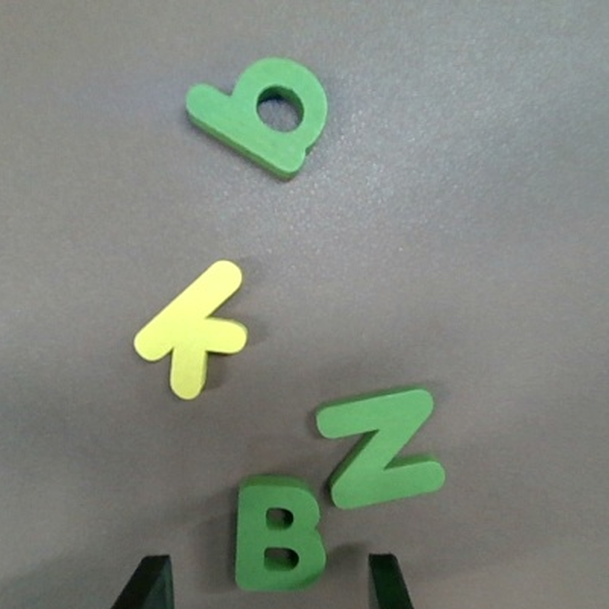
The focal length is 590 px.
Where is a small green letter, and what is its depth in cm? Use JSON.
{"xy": [230, 117], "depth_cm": 14.2}
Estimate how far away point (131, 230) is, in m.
0.152
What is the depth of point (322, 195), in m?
0.153
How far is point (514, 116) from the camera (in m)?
0.152
